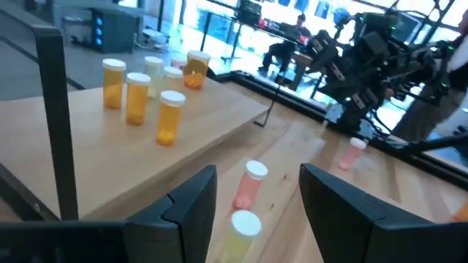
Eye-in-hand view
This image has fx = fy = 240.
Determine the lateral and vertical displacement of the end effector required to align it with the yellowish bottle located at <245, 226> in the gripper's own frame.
You'd move 0.003 metres left and 0.082 metres down.

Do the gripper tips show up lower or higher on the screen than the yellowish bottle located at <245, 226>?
In the picture, the gripper tips appear higher than the yellowish bottle located at <245, 226>.

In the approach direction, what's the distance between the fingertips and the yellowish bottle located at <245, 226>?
Roughly 0.060 metres ahead of the tips.

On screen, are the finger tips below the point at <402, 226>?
No.

